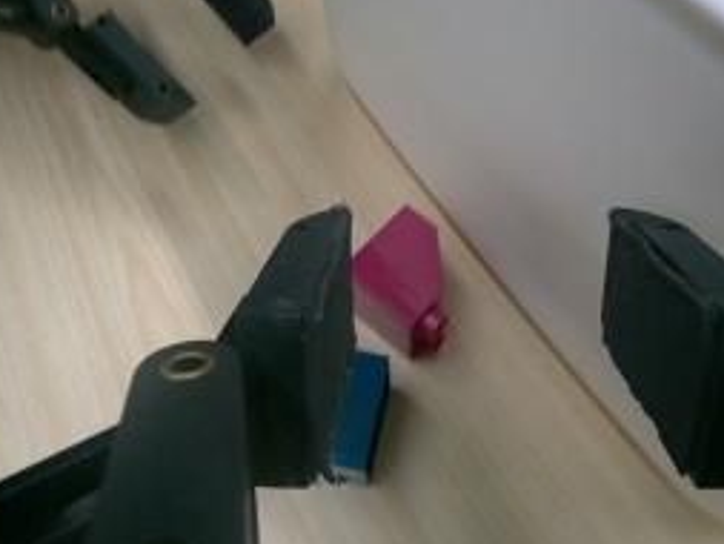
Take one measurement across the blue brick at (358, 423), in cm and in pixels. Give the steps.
Physical size ≈ 3.4 cm
Edge pixels: (347, 478), (374, 352)
Size in the image = √((374 - 347)² + (478 - 352)²) = 129 px
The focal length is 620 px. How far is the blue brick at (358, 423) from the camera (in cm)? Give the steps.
Depth = focal length × physical size / size in the image = 620 × 3.4 / 129 = 16.3 cm
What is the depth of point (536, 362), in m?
0.210
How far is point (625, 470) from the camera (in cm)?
19.3
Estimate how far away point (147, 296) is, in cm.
21.7
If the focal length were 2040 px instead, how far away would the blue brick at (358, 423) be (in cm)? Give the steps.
Depth = focal length × physical size / size in the image = 2040 × 3.4 / 129 = 53.8 cm
